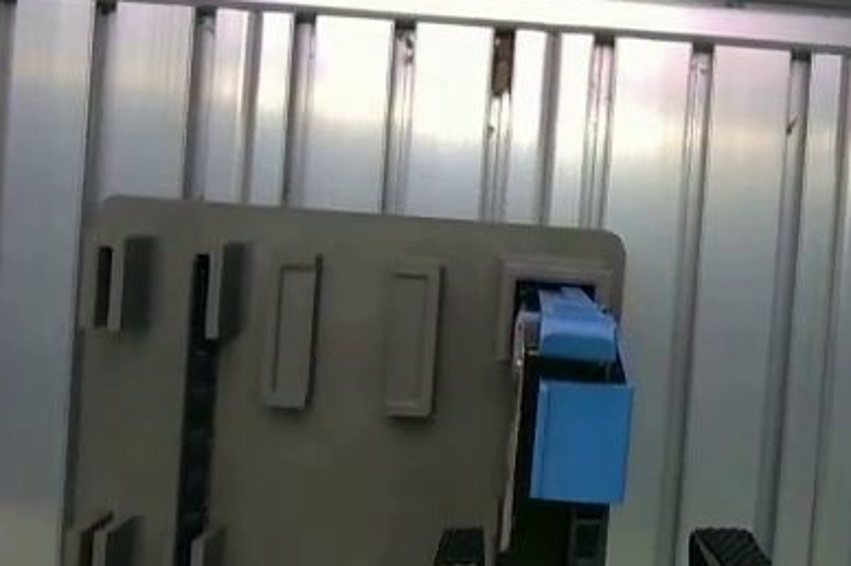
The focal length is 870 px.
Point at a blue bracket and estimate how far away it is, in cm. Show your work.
Position in the image: (584, 413)
Opposite edges: (537, 393), (631, 398)
Size in the image = √((631 − 537)² + (398 − 393)²) = 94 px
True size ≈ 2.1 cm
Distance = focal length × true size ÷ size in the image = 870 × 2.1 ÷ 94 = 19.4 cm
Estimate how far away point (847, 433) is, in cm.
35.4
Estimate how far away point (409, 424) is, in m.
0.338
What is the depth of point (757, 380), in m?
0.352
